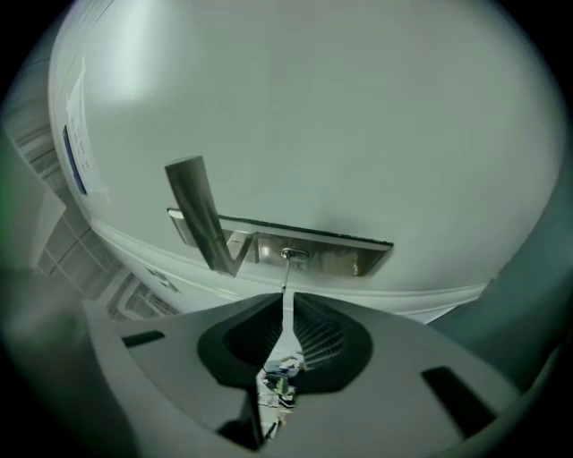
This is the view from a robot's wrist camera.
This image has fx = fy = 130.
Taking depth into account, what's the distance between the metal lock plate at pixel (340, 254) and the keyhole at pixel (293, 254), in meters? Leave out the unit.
0.055

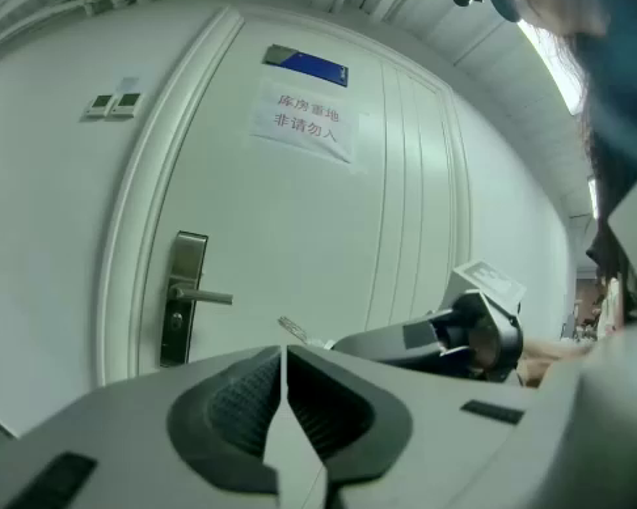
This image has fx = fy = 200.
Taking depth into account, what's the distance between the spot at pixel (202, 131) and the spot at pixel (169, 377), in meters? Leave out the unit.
0.545

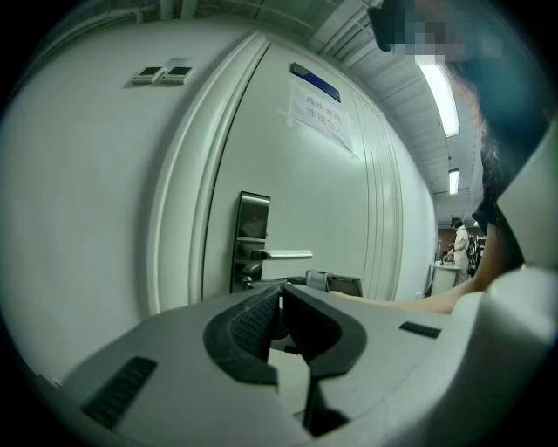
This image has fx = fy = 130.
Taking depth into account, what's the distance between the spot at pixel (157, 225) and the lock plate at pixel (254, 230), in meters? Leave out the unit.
0.191

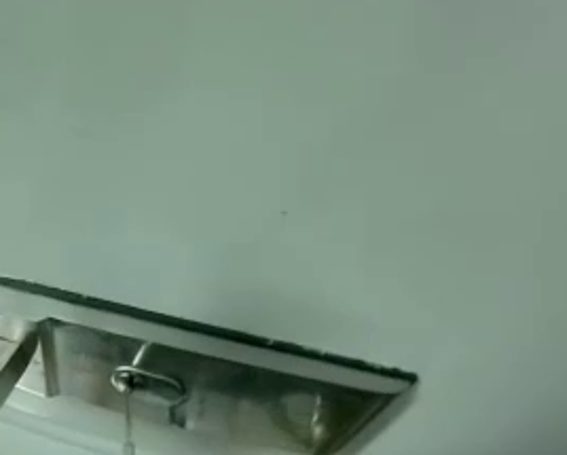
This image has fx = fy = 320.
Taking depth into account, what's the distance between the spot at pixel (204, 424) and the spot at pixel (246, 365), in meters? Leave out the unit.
0.052

